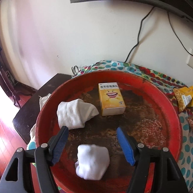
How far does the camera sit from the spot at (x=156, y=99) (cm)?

Around 22.8 centimetres

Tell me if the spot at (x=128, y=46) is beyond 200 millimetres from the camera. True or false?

True

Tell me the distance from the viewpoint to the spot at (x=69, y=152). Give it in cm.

Around 14.6 centimetres

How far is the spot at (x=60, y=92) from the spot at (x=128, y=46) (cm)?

Around 33.7 centimetres

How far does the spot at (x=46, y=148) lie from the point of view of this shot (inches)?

Around 2.4 inches

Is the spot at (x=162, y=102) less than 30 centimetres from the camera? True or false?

True

